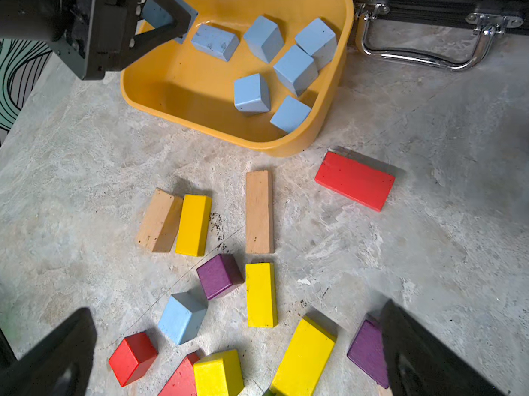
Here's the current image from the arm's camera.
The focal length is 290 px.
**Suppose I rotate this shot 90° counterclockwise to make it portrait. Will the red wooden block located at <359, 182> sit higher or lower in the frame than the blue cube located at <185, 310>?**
higher

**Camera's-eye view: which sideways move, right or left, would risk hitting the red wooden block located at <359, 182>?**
right

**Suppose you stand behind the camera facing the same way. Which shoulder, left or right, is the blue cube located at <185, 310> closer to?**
left

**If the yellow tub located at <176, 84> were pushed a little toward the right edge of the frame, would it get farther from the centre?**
no

